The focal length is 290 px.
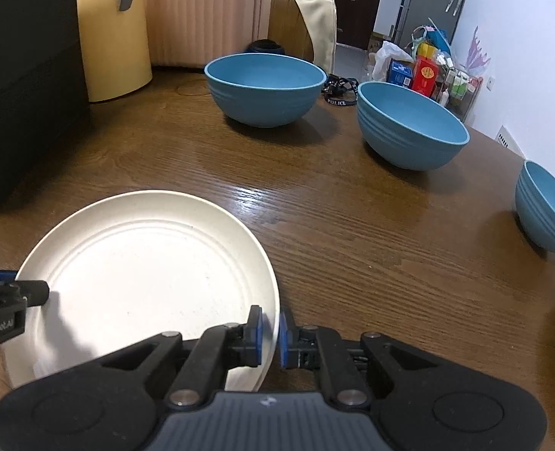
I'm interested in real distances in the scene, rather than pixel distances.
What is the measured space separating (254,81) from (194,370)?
39.7 centimetres

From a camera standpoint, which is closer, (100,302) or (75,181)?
(100,302)

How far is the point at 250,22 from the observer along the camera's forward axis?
0.410 metres

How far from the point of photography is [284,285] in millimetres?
210

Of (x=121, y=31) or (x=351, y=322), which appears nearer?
(x=351, y=322)

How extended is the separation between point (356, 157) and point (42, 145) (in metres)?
0.434

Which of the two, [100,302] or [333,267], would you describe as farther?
[333,267]

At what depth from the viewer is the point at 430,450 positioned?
1.31 inches

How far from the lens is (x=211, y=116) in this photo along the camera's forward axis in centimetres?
36.4

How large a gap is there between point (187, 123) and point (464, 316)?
38.5cm

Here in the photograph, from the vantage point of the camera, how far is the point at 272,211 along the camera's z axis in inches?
10.15

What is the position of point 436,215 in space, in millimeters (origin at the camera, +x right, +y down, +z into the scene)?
(177, -14, 282)

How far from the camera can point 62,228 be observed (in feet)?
0.558

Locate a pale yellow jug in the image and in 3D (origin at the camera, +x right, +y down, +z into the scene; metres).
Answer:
[114, 35], at (-0.253, -0.307, 0.320)

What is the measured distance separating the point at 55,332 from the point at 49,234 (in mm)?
74

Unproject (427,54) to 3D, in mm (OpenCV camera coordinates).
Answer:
(1300, -1507, 1895)

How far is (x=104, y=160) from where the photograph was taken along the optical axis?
289 mm

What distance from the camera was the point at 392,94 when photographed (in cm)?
34.6
